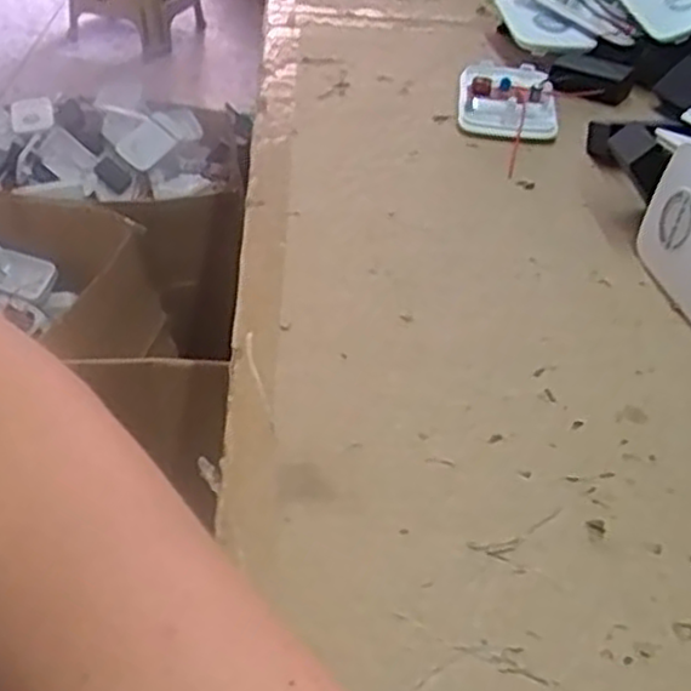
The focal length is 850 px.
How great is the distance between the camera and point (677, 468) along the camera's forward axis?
0.285 meters

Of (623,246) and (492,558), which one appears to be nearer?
(492,558)

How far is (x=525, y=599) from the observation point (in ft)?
0.784

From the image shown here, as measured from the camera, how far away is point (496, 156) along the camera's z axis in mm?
476

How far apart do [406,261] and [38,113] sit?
1.004 metres

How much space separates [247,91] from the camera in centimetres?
224.1

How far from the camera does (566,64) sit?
1.780 feet

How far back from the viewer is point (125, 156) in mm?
1204

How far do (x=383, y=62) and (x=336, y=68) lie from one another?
3.4 cm

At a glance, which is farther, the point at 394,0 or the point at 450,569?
the point at 394,0

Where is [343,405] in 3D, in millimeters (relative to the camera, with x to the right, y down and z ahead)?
(-1, 22, 303)

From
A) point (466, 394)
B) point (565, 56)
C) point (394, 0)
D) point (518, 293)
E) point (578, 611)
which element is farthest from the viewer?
point (394, 0)

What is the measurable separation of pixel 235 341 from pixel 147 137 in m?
0.959

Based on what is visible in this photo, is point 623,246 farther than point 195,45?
No

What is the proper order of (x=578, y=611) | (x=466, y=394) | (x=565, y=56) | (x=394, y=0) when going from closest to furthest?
(x=578, y=611) → (x=466, y=394) → (x=565, y=56) → (x=394, y=0)

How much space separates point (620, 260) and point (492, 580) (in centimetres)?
20.1

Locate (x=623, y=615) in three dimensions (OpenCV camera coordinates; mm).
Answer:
(79, 77, 236)

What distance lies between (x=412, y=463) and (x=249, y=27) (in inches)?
96.18

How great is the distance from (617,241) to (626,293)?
0.153 ft

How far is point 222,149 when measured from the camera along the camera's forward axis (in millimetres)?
1264

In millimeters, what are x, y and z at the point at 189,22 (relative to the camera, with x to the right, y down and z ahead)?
(-440, -912, 2503)

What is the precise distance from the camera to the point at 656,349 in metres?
0.340

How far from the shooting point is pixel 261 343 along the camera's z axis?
0.325 metres
